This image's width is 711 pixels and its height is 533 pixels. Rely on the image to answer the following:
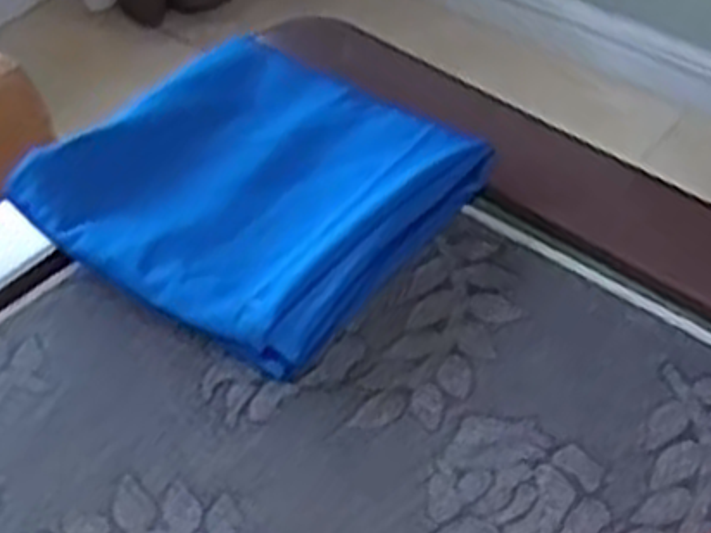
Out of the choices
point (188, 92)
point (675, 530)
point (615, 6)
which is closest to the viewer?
point (675, 530)

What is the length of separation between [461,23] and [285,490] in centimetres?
148.6

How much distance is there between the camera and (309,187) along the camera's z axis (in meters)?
0.74

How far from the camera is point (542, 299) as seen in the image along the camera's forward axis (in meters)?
0.72

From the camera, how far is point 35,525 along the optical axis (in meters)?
0.65

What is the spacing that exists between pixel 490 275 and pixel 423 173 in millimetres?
69

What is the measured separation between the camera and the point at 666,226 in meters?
0.73

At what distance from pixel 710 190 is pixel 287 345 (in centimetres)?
145.3

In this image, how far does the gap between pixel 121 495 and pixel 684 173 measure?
1.52 metres

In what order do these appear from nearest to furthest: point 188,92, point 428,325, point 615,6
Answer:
point 428,325 → point 188,92 → point 615,6

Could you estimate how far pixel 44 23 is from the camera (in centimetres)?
204.6

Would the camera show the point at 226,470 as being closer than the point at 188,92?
Yes

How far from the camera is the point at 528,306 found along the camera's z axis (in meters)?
0.71

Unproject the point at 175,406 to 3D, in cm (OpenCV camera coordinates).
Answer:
(-9.5, 7.4, 69.3)

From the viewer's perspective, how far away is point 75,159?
744 mm

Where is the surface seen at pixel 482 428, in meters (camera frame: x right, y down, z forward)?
(0.065, 0.083, 0.661)

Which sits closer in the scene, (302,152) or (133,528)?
(133,528)

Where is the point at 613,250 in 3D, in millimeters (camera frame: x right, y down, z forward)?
(145, -9, 722)

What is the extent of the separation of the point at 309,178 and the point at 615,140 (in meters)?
1.40

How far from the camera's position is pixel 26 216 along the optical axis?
2.399ft

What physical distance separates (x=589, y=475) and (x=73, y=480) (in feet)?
0.85

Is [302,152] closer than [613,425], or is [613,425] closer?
[613,425]

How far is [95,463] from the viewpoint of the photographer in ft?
2.21
